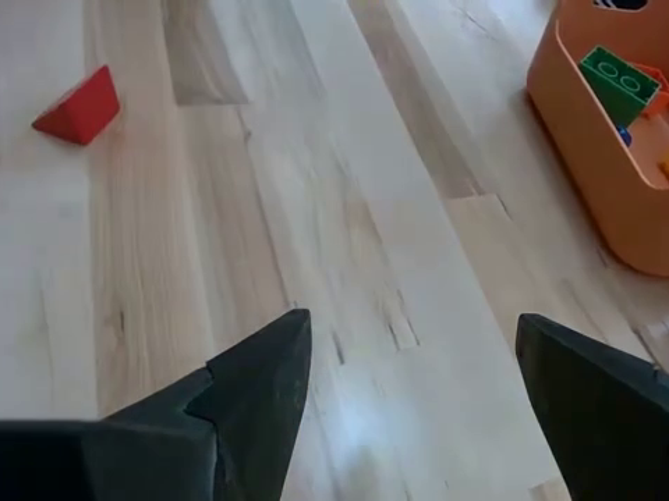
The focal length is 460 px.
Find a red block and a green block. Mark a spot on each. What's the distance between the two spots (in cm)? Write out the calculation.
Red block: pixel (81, 113), depth: about 21.3 cm
Green block: pixel (623, 85), depth: about 30.5 cm
Offset across the image: about 31.1 cm
Depth offset = 30.5 - 21.3 = 9.2 cm
Total distance = sqrt(offset across the image^2 + depth offset^2) = sqrt(31.1^2 + 9.2^2) = 32.4 cm
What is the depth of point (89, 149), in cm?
22.2
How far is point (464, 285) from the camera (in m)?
0.232
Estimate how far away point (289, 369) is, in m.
0.088
